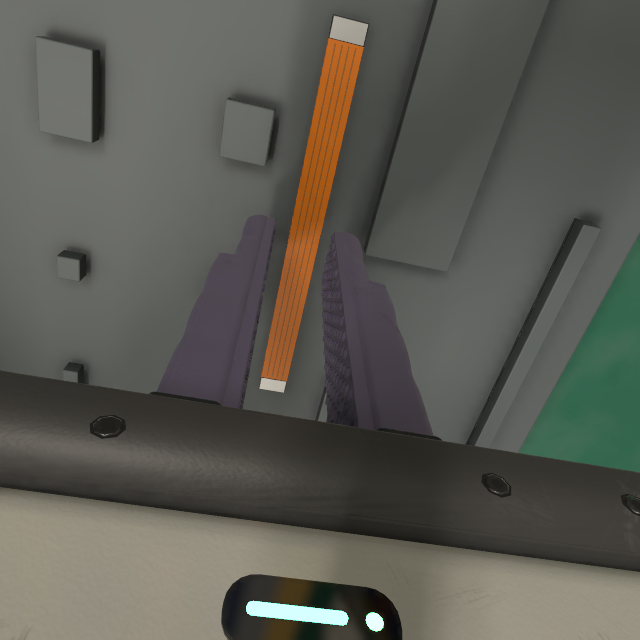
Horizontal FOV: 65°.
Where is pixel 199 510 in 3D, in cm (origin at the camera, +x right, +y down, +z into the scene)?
(-1.5, 2.4, 6.4)

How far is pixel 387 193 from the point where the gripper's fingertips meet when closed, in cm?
4.6

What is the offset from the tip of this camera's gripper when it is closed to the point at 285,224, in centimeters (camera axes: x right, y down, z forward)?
(-0.7, -1.5, 2.0)

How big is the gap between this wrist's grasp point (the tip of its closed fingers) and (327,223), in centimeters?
2.8

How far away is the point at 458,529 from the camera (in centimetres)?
6.8

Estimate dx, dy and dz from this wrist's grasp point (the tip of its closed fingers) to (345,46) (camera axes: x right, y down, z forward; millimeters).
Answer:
(18, -76, -16)

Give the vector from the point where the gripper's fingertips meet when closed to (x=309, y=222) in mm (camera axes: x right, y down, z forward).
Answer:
(4, -15, 18)

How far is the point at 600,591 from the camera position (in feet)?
0.21

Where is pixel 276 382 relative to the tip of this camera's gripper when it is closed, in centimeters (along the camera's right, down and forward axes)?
(-1.5, 6.2, 6.0)

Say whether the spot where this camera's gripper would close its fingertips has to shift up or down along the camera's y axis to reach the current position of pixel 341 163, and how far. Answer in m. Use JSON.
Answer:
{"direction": "up", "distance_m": 0.039}

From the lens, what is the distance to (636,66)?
19.8cm

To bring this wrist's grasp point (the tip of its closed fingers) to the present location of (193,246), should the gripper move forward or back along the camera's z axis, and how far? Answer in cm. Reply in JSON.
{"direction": "forward", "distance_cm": 2.4}

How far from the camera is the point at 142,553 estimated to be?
0.05m

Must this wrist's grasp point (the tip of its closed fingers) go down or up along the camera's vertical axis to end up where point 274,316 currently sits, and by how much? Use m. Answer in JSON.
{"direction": "down", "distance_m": 0.027}

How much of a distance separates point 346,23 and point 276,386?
171 millimetres

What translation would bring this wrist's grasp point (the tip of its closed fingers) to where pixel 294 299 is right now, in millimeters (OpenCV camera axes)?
(-4, 18, 36)

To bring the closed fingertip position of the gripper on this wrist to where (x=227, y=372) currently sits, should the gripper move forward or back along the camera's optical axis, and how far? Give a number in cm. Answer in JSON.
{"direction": "back", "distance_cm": 10.2}

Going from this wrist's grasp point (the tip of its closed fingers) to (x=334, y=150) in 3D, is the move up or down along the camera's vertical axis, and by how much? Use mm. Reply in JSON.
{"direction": "up", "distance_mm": 43}

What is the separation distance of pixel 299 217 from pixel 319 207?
0.033 ft
